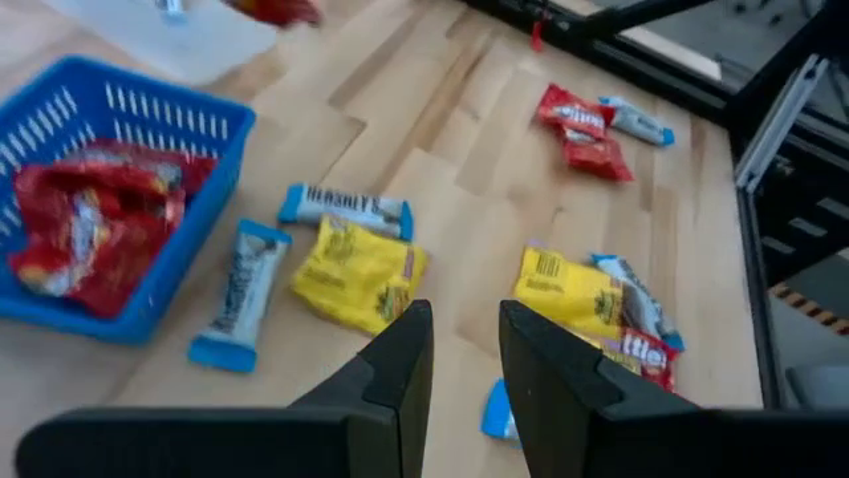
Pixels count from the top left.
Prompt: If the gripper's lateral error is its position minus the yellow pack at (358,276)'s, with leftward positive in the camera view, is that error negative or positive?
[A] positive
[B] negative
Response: B

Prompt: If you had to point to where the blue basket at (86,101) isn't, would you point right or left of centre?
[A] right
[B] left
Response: A

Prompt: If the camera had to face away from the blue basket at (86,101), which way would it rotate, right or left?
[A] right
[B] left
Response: A

